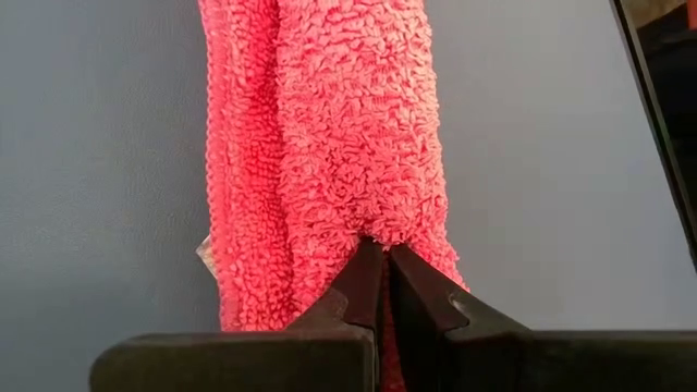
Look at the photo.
Q1. Which is closer to the end-of-arm tool, the towel at column 376, row 223 or the small pale tag at column 204, row 253?
A1. towel

